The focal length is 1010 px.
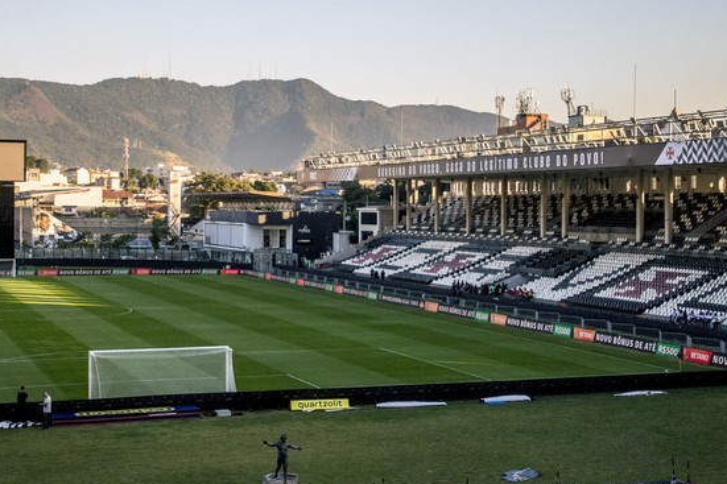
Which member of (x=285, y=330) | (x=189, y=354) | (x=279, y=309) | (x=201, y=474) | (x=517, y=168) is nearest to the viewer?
(x=201, y=474)

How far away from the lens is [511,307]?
180 ft

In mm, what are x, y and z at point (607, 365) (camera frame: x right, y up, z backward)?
(9072, -4606, -38072)

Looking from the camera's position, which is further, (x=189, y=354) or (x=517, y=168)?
(x=517, y=168)

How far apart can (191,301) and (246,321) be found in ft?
34.3

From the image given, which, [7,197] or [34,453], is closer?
[34,453]

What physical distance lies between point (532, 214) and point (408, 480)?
5867cm

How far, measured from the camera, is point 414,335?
4572 centimetres

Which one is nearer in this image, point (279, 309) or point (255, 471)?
point (255, 471)

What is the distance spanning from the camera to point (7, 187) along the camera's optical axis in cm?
7039

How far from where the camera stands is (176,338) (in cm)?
4283

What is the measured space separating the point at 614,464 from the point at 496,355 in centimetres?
1728

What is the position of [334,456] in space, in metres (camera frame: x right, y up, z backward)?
(-0.67, -4.93, -23.31)

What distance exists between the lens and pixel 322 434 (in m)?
25.7

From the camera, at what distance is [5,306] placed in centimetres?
5415

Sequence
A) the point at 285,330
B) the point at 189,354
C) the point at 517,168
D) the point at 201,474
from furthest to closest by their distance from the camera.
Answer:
the point at 517,168, the point at 285,330, the point at 189,354, the point at 201,474

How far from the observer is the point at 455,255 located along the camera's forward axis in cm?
7457

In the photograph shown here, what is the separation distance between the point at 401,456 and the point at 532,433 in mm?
4357

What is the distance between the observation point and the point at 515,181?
260ft

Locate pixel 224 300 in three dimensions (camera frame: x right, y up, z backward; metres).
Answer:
(-8.34, -3.49, -60.51)

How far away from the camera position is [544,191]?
72.9 metres

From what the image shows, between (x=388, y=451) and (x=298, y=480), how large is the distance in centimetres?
329

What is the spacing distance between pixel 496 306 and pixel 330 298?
12567 mm
